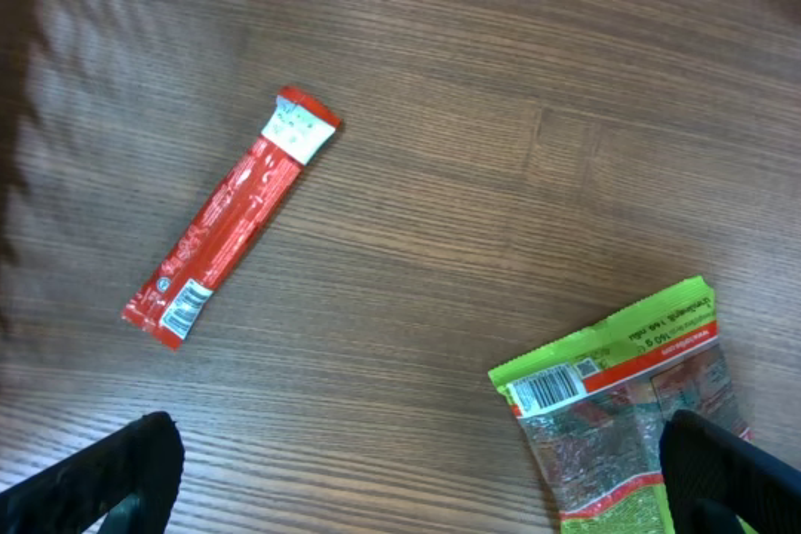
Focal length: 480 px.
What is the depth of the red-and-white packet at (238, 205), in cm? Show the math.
True size ≈ 15.2 cm
Endpoints: (148, 332), (315, 99)
Apparent size = √((315 - 148)² + (332 - 99)²) = 287 px
Depth = focal length × true size / apparent size = 480 × 15.2 / 287 = 25.4 cm
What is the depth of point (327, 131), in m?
0.248
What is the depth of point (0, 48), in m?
0.238
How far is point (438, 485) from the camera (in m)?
0.289
